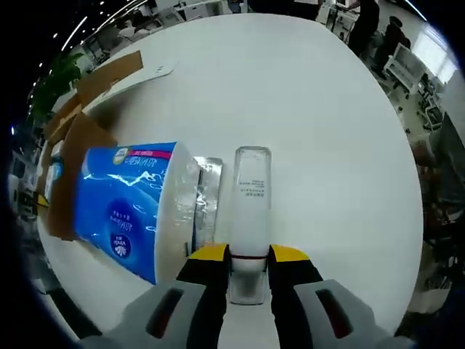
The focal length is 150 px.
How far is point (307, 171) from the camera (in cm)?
14.3
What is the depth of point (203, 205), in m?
0.129
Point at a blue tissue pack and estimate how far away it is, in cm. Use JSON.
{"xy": [127, 203], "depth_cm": 7.3}
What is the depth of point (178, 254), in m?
0.093
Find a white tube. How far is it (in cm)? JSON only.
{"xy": [251, 200], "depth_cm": 9.9}
